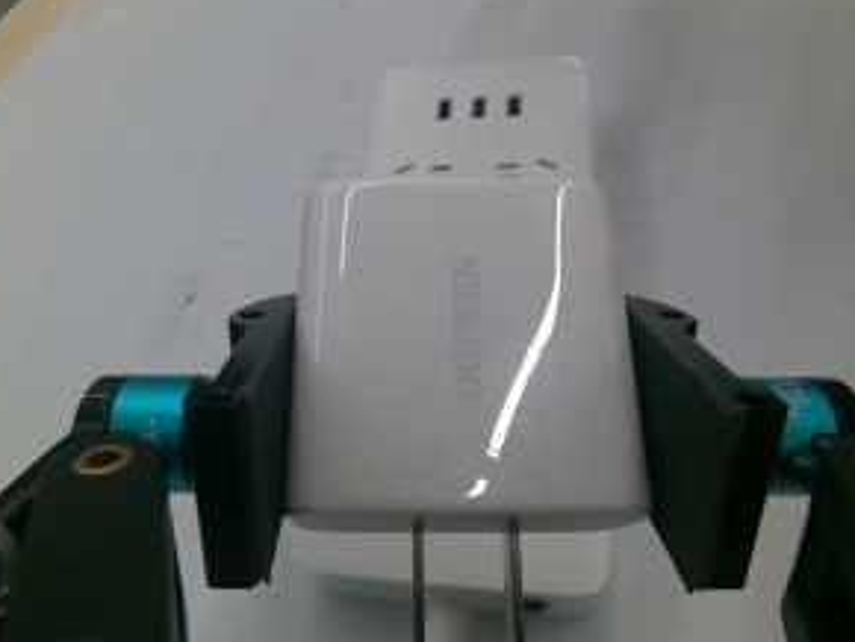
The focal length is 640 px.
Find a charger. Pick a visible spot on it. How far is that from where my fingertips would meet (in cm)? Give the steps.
Where the fingertips would meet: pixel (452, 381), depth ~ 11.4 cm
Charger: pixel (464, 428), depth ~ 8.9 cm
Forward = object depth - fingertip depth = 8.9 - 11.4 = -2.5 cm
Right of the fingertips ~ 0.0 cm
Down from the fingertips ~ 0.5 cm
Total distance = sqrt(forward**2 + right**2 + down**2) = sqrt((-2.5)**2 + 0.0**2 + 0.5**2) = 2.5 cm
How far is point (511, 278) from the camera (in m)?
0.096
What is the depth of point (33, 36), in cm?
42.9
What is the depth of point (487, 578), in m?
0.165
